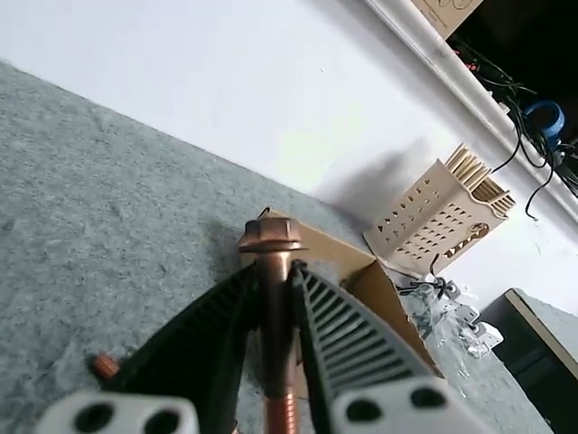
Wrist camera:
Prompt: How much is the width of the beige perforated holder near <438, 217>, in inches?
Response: 7.4 inches

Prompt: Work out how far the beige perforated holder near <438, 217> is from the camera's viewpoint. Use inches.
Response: 22.0 inches

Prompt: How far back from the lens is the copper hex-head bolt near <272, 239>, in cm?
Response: 10.9 centimeters

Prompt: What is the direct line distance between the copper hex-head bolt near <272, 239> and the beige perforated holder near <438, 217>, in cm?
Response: 49.6 centimeters

